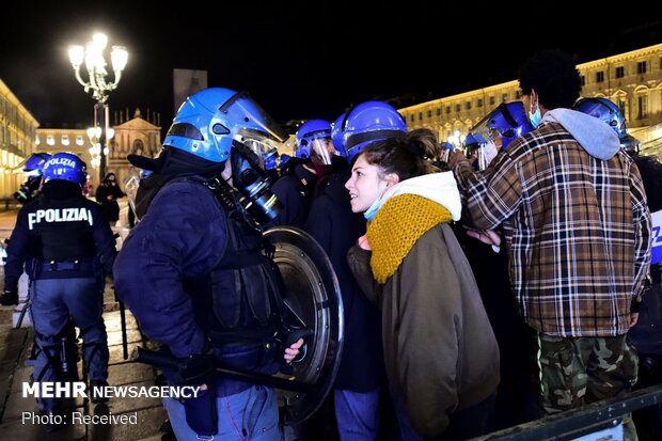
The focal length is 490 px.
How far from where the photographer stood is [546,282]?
267 cm

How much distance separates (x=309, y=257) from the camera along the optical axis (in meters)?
2.80

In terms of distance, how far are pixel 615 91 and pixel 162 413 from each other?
207 feet

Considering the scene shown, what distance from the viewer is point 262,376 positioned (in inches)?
96.1

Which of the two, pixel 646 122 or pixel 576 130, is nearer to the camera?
pixel 576 130

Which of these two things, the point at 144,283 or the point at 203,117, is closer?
the point at 144,283

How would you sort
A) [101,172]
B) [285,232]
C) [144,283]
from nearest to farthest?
[144,283] → [285,232] → [101,172]

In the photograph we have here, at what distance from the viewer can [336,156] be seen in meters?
3.89

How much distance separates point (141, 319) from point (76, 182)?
10.5 ft

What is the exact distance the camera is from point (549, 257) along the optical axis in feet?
8.74

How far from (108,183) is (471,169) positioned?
11.5m

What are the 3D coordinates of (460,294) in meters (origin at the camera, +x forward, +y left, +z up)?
(2.24, -0.59, -0.33)

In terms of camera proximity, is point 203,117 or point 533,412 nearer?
point 203,117

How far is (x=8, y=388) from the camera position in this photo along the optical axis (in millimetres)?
5363

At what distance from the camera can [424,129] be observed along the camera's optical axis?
2.87 metres

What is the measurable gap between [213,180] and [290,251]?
0.69m

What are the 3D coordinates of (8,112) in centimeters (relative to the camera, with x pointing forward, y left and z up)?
(7350, 4826, 1611)

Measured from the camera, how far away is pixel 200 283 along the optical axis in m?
2.35

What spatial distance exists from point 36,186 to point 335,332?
4783 millimetres

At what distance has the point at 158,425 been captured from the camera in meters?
4.49

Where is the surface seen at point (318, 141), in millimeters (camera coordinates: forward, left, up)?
(4941, 123, 794)

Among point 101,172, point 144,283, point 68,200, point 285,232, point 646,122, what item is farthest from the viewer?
point 646,122

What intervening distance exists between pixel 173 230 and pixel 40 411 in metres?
3.68
